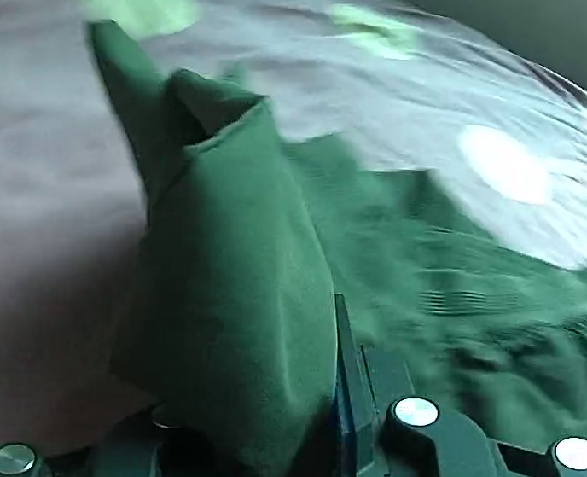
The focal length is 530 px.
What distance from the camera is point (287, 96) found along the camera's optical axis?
43.0 centimetres

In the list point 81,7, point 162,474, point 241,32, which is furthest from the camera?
point 241,32

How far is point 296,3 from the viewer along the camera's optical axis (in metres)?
0.52

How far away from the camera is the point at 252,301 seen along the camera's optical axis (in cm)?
8.2

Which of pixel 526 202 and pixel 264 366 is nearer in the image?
pixel 264 366

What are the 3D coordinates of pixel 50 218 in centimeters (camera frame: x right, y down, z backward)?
(-14.3, -1.0, -28.6)

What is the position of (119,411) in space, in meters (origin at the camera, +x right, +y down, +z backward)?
(-0.084, 0.086, -0.238)

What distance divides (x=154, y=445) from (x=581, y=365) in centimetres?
30.0

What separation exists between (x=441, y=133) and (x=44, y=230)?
0.37 m

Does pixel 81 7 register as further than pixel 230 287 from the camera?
Yes

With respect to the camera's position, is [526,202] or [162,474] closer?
[162,474]

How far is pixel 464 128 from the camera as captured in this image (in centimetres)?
50.9

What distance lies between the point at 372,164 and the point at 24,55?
29.2 centimetres

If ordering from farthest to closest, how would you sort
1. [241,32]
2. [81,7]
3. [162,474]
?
[241,32]
[81,7]
[162,474]

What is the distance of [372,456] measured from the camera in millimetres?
76

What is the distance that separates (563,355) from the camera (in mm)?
295

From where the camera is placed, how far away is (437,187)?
1.309 ft

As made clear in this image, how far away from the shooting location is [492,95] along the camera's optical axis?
1.872 ft

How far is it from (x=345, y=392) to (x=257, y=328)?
21mm

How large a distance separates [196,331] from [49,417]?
188mm

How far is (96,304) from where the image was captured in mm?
267

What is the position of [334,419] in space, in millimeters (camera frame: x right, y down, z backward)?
(7, 32, -88)

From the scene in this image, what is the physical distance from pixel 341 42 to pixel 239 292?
477 mm
